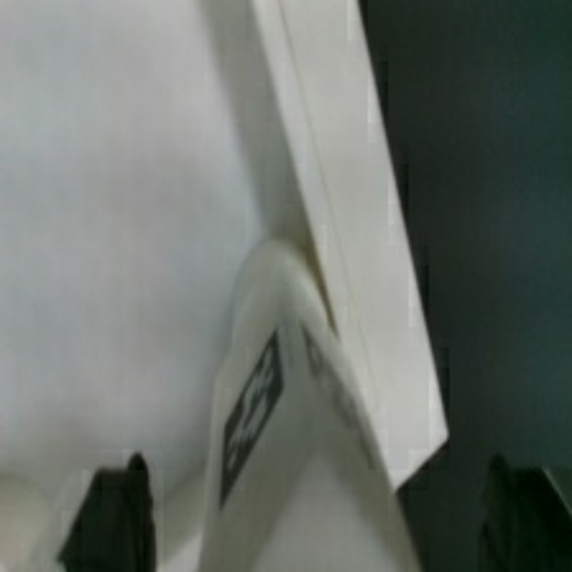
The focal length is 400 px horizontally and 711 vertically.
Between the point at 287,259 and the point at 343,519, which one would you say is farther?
the point at 287,259

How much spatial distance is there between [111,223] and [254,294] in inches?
2.29

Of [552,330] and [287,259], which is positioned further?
[552,330]

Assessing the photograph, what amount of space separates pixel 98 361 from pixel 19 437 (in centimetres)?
3.6

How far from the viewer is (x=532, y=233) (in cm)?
16.9

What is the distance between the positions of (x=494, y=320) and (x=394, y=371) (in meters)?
0.062

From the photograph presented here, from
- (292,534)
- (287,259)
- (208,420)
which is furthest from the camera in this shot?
(208,420)

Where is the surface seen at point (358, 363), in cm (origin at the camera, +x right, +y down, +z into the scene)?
(2.4, 1.6, 13.8)

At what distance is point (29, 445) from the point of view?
0.157 meters

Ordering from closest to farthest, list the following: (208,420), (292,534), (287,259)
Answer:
1. (292,534)
2. (287,259)
3. (208,420)

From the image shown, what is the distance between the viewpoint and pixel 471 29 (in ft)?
0.501

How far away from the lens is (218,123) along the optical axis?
14.6 cm

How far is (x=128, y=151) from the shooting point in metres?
0.144

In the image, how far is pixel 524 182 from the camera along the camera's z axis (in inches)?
6.51

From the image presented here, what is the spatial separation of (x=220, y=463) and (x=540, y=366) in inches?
6.08

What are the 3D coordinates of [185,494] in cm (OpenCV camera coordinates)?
(-4.1, 4.7, 15.9)

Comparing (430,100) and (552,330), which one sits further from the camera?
(552,330)

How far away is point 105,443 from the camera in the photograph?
160 millimetres

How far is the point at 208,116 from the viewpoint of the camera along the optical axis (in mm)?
145

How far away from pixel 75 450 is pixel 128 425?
0.070 feet

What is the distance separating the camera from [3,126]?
138 millimetres

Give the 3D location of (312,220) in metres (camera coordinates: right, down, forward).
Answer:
(0.007, -0.011, 0.129)
